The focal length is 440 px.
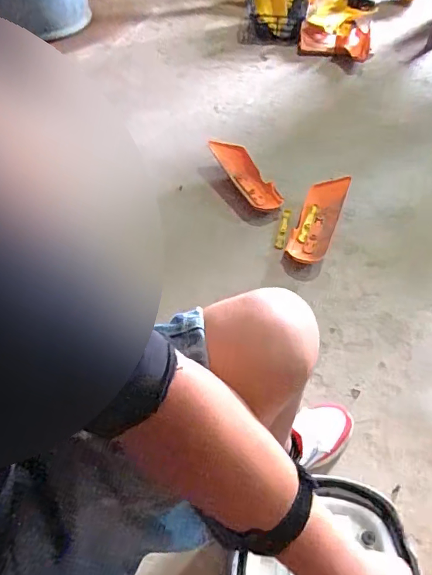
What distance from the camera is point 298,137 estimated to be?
5.041 feet

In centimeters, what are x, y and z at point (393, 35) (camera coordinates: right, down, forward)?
(89.3, -126.5, 212.9)

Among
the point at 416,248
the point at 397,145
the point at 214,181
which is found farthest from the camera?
the point at 397,145

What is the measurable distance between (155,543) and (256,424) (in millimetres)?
202

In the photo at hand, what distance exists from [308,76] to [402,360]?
1170 millimetres

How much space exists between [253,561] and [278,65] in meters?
1.641

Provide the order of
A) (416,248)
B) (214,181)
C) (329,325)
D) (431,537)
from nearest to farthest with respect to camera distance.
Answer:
(431,537) < (329,325) < (416,248) < (214,181)

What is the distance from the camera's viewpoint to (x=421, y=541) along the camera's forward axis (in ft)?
2.393

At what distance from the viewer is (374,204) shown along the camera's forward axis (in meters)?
1.285

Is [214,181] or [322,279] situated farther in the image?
[214,181]

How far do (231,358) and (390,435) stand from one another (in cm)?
59.2

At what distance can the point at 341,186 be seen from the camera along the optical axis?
47.00 inches

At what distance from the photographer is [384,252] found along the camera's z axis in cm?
118.0

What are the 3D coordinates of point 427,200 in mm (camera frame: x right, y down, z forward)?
(666, -274, 1334)

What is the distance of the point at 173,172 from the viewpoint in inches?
54.22

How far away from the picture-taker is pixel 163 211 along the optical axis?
1.309m

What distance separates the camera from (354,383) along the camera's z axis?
2.988 ft

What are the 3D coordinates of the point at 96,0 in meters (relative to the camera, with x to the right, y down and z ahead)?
(-0.645, -1.571, 2.424)

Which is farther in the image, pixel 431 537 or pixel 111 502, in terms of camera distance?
pixel 431 537

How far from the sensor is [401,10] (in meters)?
2.039

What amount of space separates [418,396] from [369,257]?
1.354 ft

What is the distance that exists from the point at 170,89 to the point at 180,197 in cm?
52.5

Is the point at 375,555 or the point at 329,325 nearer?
the point at 375,555
